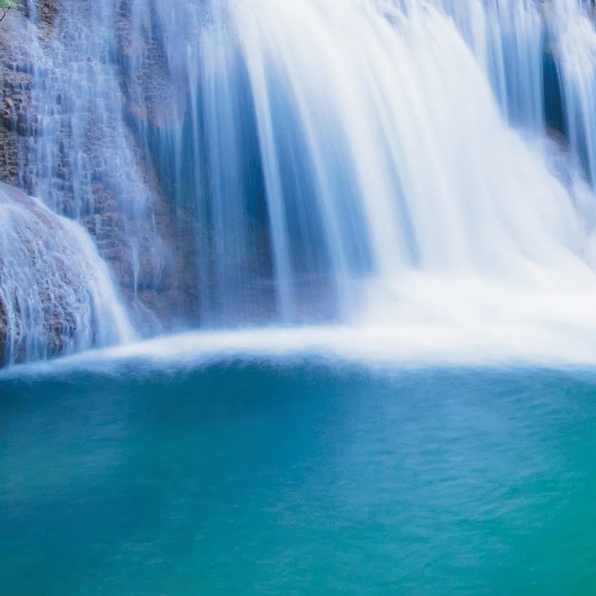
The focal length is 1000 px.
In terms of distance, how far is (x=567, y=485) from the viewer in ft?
14.1

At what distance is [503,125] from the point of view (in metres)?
10.1

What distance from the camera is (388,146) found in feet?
28.8

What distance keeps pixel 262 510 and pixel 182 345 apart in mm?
2993

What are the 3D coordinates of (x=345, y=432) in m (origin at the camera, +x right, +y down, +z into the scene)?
(0.24, 0.65, 5.04)

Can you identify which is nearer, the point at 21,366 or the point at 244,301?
the point at 21,366

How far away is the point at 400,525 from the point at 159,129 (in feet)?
15.7

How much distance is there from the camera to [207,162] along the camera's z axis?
8.01 meters

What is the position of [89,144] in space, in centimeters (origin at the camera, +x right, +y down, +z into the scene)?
(-158, -117, 752)

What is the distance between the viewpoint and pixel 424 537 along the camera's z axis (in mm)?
3790

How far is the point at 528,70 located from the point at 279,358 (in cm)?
539

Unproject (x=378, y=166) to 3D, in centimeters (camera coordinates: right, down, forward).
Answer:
(71, -116, 868)

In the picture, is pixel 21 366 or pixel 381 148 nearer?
pixel 21 366

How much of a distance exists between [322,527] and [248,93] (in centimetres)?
504

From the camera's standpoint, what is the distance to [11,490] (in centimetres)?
433

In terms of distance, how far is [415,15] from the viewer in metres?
9.67

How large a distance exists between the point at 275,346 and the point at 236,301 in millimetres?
878

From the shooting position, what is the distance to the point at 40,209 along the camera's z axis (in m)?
6.78

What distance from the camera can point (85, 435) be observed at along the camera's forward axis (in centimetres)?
500

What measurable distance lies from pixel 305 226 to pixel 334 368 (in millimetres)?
2106
